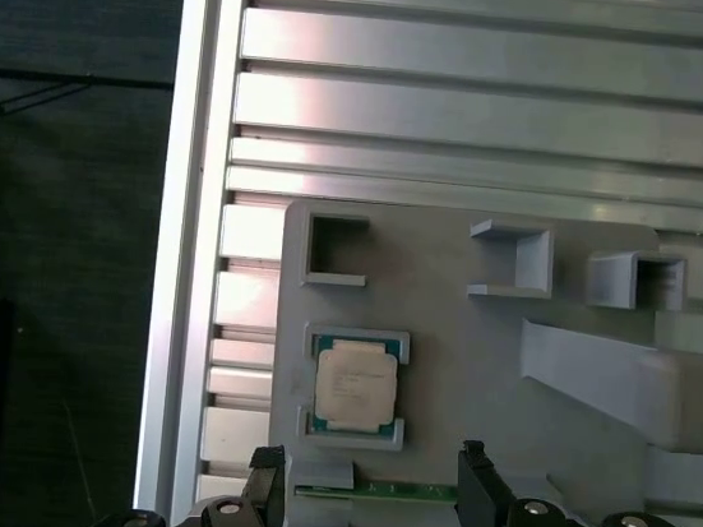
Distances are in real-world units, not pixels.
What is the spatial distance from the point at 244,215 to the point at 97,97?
1079 mm

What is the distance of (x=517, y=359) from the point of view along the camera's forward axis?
292 millimetres

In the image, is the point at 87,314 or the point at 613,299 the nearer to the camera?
the point at 613,299

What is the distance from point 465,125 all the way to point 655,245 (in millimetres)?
131

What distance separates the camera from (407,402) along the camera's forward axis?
0.290 m

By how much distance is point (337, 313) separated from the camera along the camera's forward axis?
0.291 metres

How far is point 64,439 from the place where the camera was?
1119mm

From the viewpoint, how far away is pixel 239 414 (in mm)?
295

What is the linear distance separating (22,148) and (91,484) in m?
0.789

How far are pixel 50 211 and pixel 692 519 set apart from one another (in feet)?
4.157

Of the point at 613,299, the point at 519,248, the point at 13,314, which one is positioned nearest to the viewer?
the point at 613,299

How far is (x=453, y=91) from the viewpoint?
30.4 cm

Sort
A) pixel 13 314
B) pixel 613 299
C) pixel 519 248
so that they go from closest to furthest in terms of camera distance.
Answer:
pixel 613 299 < pixel 519 248 < pixel 13 314

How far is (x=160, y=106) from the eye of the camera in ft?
3.829

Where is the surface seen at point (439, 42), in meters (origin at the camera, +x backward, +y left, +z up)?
(-0.305, -0.053, 0.133)

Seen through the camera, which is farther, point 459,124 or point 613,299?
point 459,124

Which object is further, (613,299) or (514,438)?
(514,438)

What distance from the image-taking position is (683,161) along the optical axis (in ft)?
1.001

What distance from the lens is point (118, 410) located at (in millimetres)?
1127

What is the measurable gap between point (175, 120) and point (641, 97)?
0.920 feet

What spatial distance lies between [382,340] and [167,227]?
142mm

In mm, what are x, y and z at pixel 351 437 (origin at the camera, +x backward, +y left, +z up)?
(-278, 0, -96)

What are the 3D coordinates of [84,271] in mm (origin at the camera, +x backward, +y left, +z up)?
(-1144, 612, -18)
